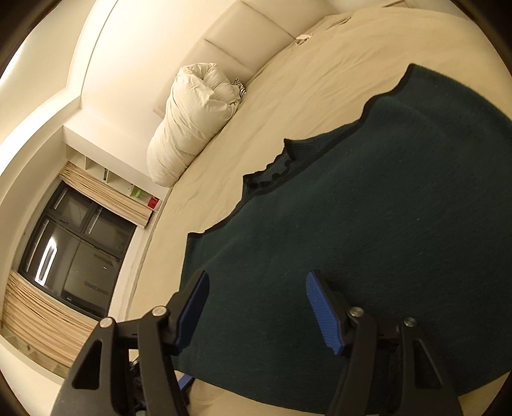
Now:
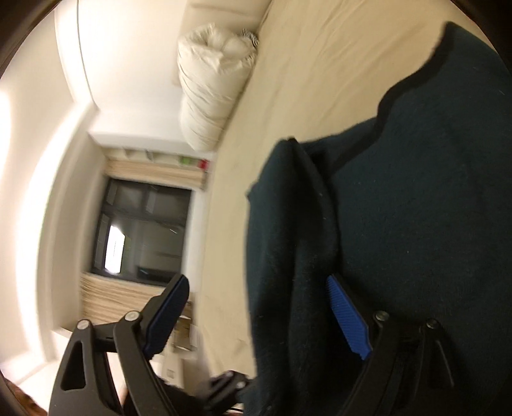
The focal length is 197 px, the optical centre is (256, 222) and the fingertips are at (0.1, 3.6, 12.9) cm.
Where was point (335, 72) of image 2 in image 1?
[327, 103]
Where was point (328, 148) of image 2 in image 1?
[319, 142]
